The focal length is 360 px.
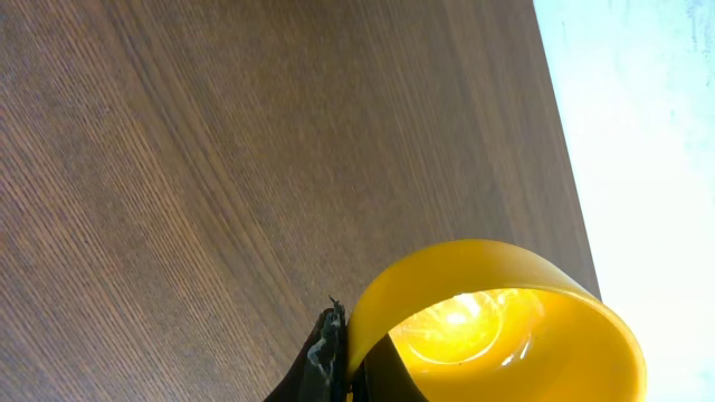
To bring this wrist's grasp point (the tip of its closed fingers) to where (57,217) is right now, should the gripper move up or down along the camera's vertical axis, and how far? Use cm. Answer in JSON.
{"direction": "up", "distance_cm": 2.6}

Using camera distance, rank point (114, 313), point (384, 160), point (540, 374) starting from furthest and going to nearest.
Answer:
point (384, 160)
point (114, 313)
point (540, 374)

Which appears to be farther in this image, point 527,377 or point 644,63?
point 644,63

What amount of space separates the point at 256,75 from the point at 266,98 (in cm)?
1.6

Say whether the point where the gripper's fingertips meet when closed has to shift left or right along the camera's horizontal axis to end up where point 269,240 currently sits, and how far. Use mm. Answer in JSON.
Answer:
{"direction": "left", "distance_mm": 60}

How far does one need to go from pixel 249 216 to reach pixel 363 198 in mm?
92

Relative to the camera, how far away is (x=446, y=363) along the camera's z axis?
0.400 ft

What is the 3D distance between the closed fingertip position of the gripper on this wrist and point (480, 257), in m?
0.037

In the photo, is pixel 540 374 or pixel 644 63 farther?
pixel 644 63

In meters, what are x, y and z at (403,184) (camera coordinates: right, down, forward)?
(0.039, -0.015, 0.314)

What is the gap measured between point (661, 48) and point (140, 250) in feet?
1.554

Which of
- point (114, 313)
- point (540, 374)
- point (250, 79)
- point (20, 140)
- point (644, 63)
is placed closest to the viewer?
point (540, 374)

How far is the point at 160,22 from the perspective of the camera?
0.212m

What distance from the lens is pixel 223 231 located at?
234 millimetres

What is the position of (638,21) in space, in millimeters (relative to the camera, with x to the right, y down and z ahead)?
(272, -175, 349)

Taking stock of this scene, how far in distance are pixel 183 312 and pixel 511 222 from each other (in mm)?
330

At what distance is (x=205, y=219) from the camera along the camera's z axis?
0.227 m

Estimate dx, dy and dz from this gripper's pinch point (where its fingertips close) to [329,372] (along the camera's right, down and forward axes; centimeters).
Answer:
(-0.4, -0.4, -3.2)

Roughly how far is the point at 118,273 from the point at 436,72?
0.293m

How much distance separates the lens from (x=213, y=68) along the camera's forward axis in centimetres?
22.9

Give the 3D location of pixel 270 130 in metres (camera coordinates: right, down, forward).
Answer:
(-0.060, -0.049, 0.250)

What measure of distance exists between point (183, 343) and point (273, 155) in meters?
0.132

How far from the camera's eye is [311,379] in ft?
0.198

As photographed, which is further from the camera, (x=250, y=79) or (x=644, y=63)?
(x=644, y=63)

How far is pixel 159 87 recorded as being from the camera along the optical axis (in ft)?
0.696

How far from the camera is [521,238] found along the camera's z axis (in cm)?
40.9

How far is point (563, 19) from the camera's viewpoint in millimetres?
396
